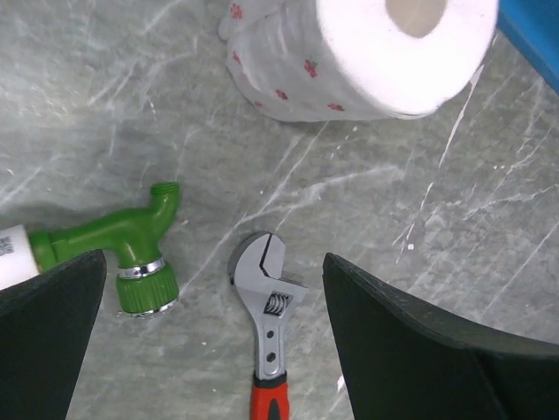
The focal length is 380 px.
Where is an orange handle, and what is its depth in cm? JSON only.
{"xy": [269, 403], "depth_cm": 31.5}
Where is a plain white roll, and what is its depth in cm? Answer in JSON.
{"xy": [334, 59], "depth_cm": 16.5}
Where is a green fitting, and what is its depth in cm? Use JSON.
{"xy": [126, 234], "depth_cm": 23.6}
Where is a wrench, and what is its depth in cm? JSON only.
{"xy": [271, 296], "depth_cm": 29.8}
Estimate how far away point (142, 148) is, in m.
0.26
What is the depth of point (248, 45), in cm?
22.1
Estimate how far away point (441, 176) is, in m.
0.35
